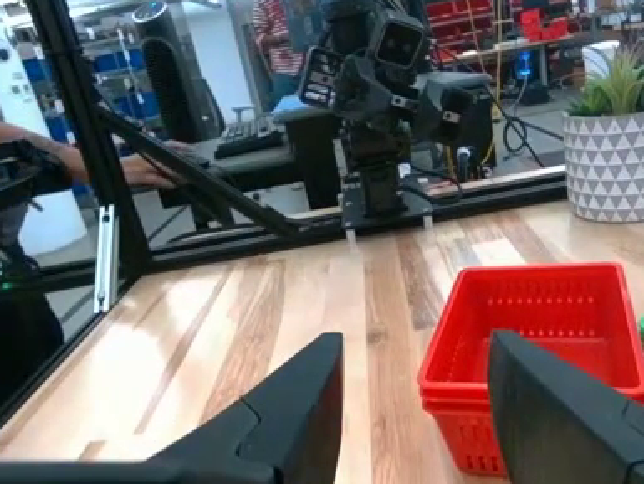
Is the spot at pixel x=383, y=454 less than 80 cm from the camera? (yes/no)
yes

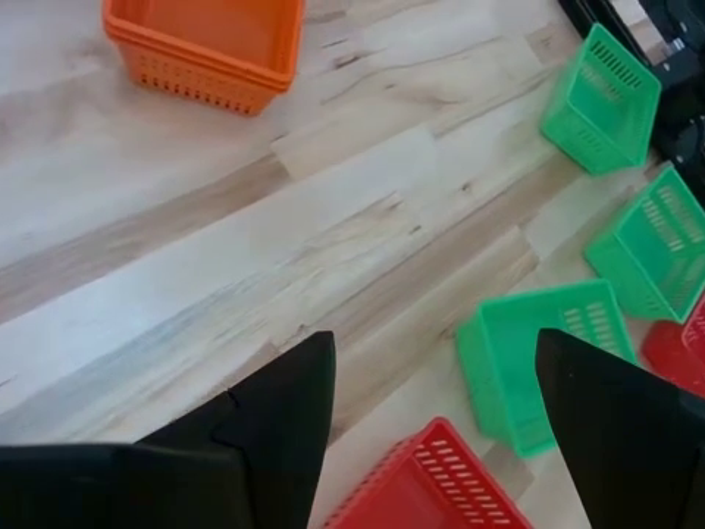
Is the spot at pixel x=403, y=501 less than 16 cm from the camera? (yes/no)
no

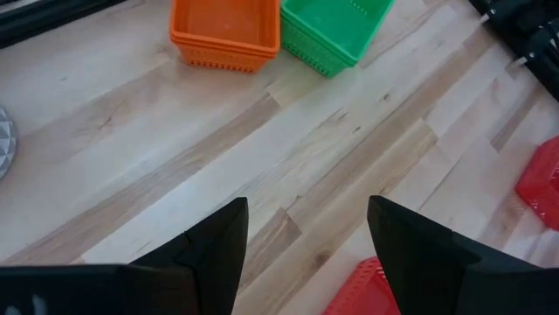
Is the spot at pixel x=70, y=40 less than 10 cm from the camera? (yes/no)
no

